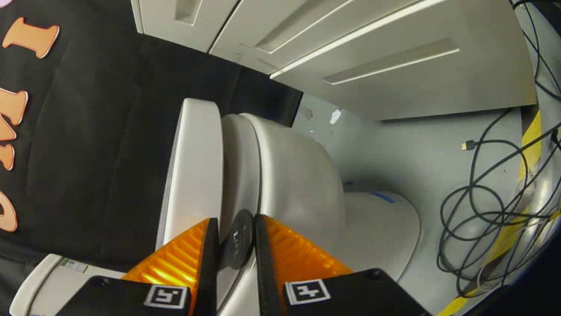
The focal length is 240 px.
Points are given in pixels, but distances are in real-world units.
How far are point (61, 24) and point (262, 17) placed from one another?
1.028 metres

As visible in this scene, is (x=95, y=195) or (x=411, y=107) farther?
(x=95, y=195)

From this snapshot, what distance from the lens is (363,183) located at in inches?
23.61

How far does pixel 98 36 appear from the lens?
2.180ft

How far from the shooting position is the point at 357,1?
17.2cm

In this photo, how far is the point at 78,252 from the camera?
814 mm

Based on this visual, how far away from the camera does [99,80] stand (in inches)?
28.36

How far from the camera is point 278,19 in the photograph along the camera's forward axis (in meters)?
0.237

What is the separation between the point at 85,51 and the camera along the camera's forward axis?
0.656 meters

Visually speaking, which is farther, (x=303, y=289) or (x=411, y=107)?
(x=411, y=107)

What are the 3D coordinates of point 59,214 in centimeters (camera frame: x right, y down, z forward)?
(-94.6, 34.9, 73.5)

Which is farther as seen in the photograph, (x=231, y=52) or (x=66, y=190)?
(x=66, y=190)

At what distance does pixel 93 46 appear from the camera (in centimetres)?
66.7

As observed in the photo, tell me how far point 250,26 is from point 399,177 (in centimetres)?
46.3

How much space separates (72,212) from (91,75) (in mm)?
700

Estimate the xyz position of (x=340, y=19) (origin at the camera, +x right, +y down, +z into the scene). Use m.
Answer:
(0.070, -0.157, 0.209)

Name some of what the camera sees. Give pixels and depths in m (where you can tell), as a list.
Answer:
- toilet lid (194, 165)
- pale floor (422, 158): 0.470 m

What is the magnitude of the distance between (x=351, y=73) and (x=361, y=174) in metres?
0.353
